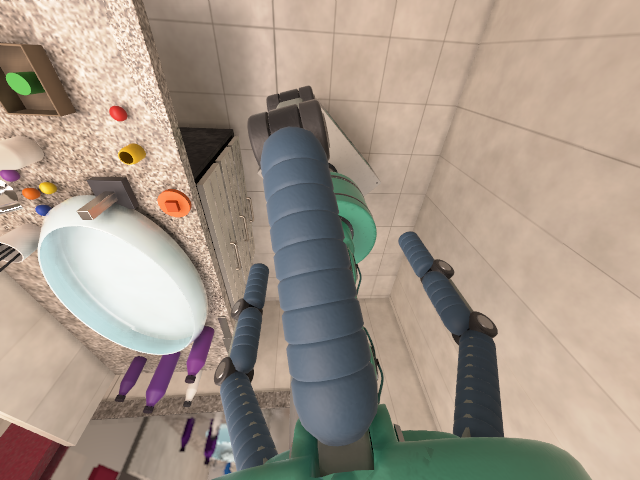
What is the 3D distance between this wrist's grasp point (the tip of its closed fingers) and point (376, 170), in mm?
1644

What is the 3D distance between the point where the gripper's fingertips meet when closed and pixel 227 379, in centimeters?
11.6

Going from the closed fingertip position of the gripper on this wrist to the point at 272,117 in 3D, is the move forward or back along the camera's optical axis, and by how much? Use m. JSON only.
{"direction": "back", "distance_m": 0.120}

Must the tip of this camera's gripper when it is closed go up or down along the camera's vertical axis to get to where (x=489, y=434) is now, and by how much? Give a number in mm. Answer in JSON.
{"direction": "down", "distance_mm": 83}

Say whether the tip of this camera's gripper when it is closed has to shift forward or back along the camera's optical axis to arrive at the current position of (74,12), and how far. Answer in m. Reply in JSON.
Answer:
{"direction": "forward", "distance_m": 0.350}

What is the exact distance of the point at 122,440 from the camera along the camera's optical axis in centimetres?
153.7

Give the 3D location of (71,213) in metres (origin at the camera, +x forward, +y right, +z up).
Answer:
(0.715, -0.747, 0.080)

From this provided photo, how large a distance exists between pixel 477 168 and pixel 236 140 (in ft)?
4.49

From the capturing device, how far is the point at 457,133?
1.47 m

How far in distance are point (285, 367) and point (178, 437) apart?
2.623 feet

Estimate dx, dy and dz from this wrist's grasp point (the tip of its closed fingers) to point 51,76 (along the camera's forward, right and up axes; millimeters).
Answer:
(396, -648, 377)

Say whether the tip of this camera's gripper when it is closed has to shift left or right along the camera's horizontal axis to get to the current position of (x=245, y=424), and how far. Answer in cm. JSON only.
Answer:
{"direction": "left", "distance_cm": 3.5}

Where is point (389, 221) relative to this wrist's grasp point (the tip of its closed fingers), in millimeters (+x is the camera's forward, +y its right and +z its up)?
(1803, 575, 138)

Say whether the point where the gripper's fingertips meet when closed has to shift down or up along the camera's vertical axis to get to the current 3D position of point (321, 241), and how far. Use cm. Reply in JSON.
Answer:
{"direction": "down", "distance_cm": 1.6}

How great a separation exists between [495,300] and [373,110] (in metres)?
1.25

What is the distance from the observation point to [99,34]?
550mm

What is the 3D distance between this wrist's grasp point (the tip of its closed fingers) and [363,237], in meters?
0.75

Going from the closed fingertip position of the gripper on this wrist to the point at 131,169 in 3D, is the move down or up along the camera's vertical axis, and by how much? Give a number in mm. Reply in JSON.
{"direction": "up", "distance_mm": 204}

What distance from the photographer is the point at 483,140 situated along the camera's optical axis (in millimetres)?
1265

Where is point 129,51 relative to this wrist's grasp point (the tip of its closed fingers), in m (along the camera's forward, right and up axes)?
(0.396, -0.460, 0.437)
